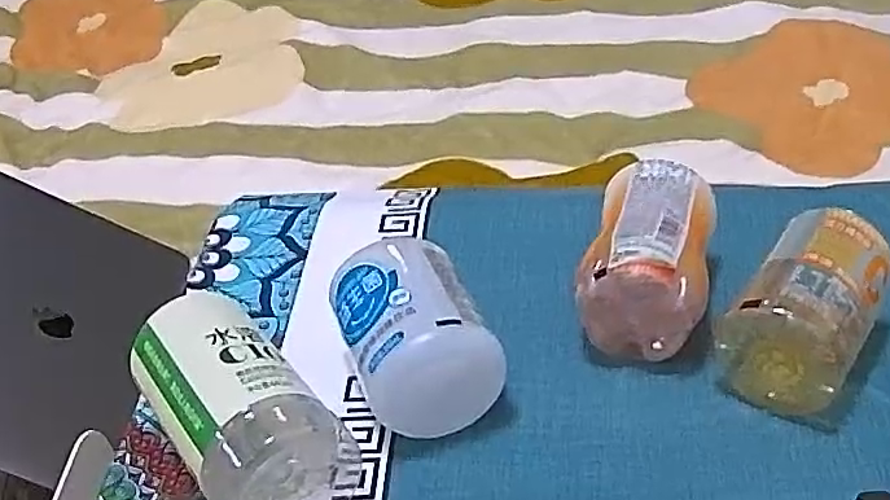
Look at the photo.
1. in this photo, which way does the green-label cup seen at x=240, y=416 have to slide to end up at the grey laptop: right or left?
left
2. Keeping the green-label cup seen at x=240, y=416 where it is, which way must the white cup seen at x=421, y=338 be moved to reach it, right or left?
left
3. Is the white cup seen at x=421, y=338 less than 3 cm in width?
no
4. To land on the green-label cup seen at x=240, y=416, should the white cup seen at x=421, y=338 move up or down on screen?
down
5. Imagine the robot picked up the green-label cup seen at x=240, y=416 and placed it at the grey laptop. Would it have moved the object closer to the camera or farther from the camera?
farther
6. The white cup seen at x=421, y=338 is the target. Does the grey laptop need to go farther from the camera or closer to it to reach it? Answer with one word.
closer
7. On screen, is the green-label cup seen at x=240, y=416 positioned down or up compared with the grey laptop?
down
